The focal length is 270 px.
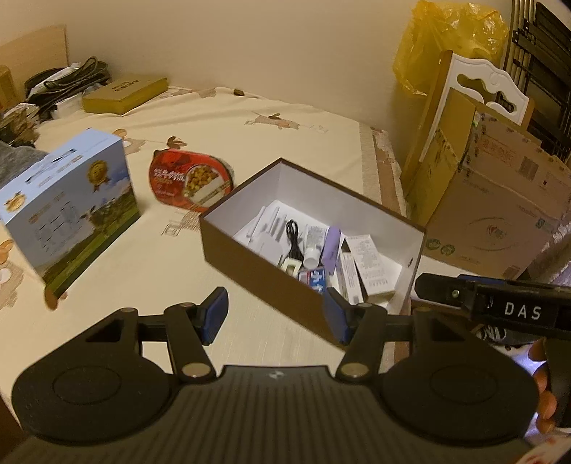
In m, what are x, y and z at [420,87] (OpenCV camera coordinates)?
(0.470, -0.493, 0.749)

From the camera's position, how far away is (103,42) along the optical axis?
100.3cm

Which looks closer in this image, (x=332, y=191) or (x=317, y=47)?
(x=332, y=191)

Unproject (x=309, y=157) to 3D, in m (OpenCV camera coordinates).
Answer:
(0.078, -0.235, 0.825)

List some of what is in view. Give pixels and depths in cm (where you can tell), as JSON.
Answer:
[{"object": "blue-and-green carton", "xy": [70, 210], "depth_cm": 35.8}, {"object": "brown box", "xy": [269, 279], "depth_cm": 40.2}, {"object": "bed", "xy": [248, 123], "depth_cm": 94.0}, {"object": "blue-and-white packet", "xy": [317, 278], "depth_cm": 44.9}, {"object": "purple tube", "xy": [332, 247], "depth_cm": 53.1}, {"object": "black cable", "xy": [293, 234]}]

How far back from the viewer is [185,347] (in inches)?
2.77

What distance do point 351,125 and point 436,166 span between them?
520 millimetres

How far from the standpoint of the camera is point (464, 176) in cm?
48.9

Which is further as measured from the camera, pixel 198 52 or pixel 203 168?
pixel 198 52

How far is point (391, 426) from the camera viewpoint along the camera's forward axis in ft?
0.135

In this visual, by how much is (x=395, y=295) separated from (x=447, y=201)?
0.882 ft

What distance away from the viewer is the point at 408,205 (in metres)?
0.796

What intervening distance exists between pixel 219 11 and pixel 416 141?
986 millimetres

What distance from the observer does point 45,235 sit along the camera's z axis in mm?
317

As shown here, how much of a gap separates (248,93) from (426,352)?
128.7cm

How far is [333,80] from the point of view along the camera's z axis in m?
1.003

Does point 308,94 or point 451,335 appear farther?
point 308,94

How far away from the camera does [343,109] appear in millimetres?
1077
